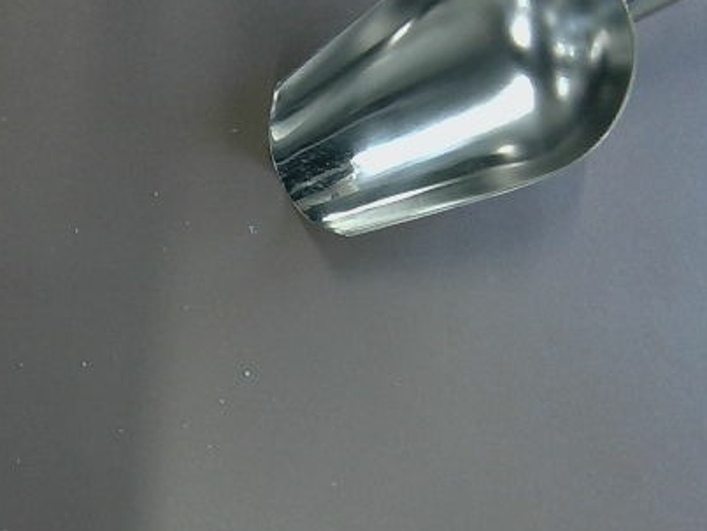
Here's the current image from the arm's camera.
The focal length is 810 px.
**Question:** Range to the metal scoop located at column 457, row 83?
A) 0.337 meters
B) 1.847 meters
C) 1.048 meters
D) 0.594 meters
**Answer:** A)

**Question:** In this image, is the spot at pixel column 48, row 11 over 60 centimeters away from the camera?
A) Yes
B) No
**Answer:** B)

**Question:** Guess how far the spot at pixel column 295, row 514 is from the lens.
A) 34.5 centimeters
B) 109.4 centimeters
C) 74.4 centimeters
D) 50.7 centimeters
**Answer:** A)

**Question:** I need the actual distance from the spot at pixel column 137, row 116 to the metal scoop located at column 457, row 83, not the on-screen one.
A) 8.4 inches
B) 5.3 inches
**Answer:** B)

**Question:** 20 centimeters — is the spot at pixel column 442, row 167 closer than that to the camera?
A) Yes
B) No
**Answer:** B)

